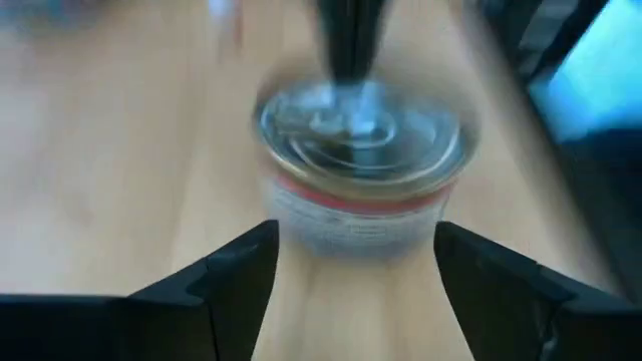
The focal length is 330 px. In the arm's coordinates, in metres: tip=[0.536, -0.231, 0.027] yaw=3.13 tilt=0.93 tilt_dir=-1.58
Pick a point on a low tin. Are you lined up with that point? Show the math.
Low tin: pixel (362, 150)
Going straight down, the gripper lands at: (349, 266)
Offset right in the image ≈ 0.006 m
Offset up in the image ≈ 0.042 m
Image right, in the arm's axes = (cos(yaw), sin(yaw)) = (cos(3.13), sin(3.13)) = (-1.000, 0.012)
Image up, in the arm's axes = (-sin(yaw), cos(yaw)) = (-0.012, -1.000)
Move = offset right * image right + offset up * image up = 0.006 * (-1.000, 0.012) + 0.042 * (-0.012, -1.000) = (-0.007, -0.042) m
New position = tip + move = (0.536, -0.231) + (-0.007, -0.042) = (0.529, -0.273) m
Length of the move = sqrt((-0.007)^2 + (-0.042)^2) = 0.043 m
Lined up (within 0.02 m)? 0.043 >= 0.02, so no
